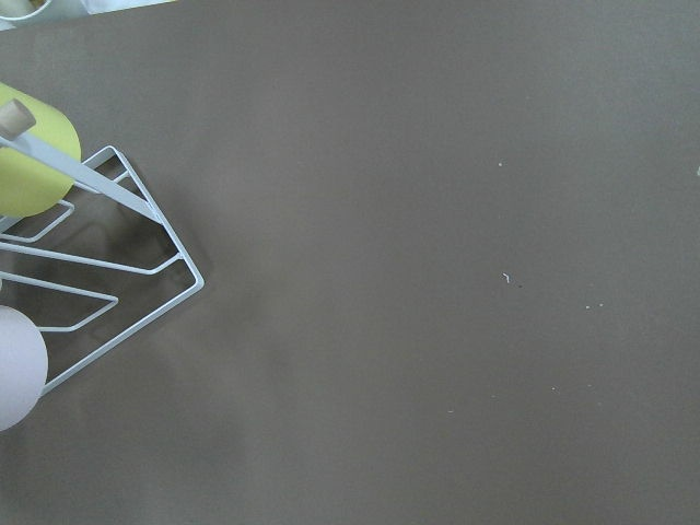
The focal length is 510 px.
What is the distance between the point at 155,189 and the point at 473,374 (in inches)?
11.07

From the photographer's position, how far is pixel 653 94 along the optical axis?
39.1 centimetres

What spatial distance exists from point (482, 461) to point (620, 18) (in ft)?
1.174

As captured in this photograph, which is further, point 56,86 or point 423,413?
point 56,86

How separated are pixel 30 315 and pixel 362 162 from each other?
0.928 feet

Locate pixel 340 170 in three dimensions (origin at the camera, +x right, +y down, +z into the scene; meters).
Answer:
(-0.008, -0.074, 0.396)

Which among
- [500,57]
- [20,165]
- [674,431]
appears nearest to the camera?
[20,165]

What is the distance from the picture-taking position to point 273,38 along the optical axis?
0.414m

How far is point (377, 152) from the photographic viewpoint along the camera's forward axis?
0.396 m

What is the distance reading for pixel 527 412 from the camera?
364 mm

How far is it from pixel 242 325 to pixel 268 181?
113 millimetres

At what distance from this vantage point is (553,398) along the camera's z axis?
0.364 m

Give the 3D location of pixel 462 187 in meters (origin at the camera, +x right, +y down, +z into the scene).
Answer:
(0.085, -0.060, 0.389)

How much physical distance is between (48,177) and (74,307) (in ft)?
0.418

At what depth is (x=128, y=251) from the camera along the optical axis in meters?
0.394

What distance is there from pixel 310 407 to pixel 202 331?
3.88 inches

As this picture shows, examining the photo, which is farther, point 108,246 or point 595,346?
point 108,246

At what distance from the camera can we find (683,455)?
0.354 metres

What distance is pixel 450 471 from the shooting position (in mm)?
361

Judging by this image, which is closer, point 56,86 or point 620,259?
point 620,259

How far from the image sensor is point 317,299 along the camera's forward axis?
0.383 metres

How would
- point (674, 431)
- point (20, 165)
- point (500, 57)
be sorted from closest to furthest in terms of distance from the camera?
point (20, 165) < point (674, 431) < point (500, 57)

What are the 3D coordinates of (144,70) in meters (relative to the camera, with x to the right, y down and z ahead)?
(-0.168, -0.160, 0.416)
